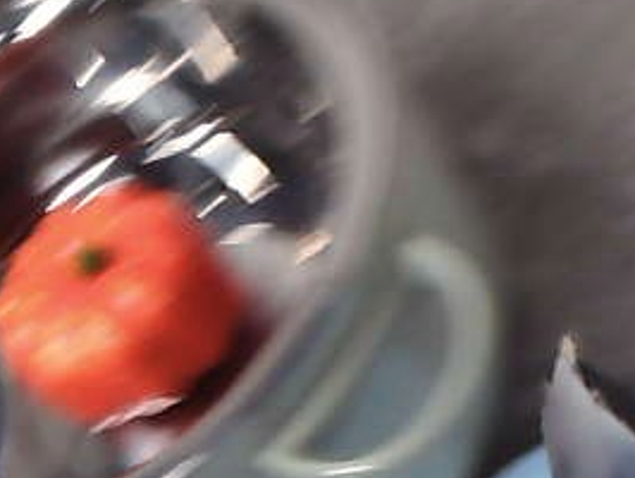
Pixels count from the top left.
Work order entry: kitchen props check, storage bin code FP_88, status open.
**What's the camera depth reading for the point at x=247, y=163?**
41.8 cm

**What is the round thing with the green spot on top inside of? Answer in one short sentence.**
The round orange-red thing is inside a grey pot-like container.

**What's the depth of the orange-red pumpkin @ x=120, y=297 in this frame?**
33.9 cm

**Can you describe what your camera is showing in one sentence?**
A blurry view shows a round orange-red object with a green spot, like a small pumpkin or tomato, in a shiny grey container with a looped handle, on a grey-brown surface.

**Out of the point at x=404, y=448 and the point at x=514, y=316, which one is the farther away?**
the point at x=514, y=316

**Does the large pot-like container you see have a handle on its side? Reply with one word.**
Yes

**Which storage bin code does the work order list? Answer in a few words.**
FP_88

